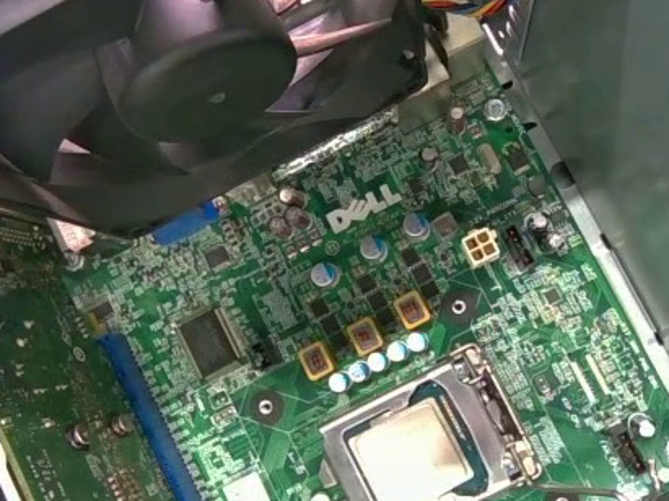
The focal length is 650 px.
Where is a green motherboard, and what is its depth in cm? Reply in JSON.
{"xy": [389, 355], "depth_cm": 21.7}
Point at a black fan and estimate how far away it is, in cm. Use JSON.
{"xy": [188, 74], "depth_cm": 11.9}
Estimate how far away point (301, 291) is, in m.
0.226
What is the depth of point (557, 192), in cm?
22.6
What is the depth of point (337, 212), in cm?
22.7
